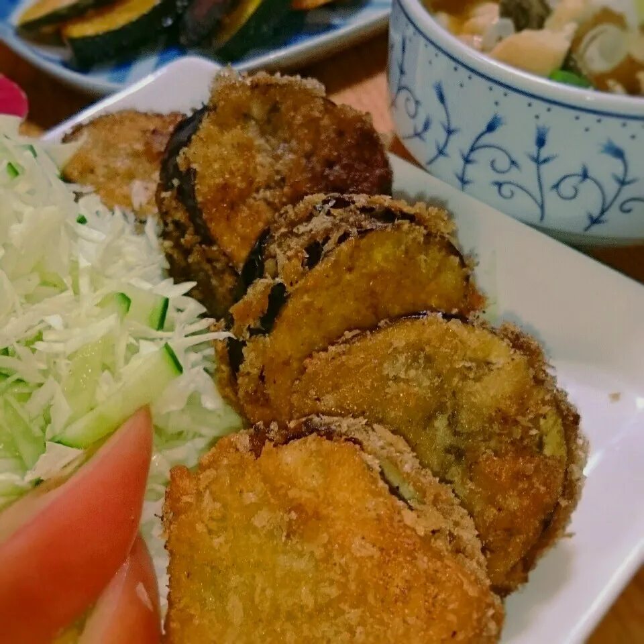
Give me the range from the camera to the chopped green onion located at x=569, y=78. 41.5 cm
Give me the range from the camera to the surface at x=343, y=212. 38.0 cm
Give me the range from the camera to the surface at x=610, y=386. 39.8 cm
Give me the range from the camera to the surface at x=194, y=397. 41.5 cm
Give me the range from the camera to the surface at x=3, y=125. 44.8 cm
